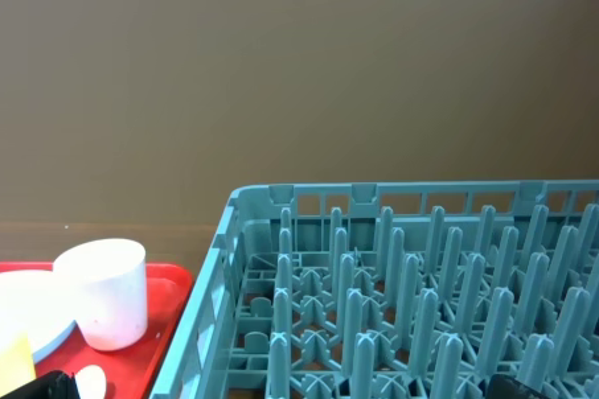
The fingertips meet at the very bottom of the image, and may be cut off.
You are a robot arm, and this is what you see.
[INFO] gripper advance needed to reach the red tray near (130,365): 0.215 m
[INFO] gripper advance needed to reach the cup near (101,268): 0.252 m
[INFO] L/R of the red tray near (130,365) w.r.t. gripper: left
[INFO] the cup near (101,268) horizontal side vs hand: left
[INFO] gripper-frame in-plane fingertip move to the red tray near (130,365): 0.128 m to the left, then 0.182 m down
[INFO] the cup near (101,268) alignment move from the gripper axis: 0.154 m to the left, then 0.108 m down
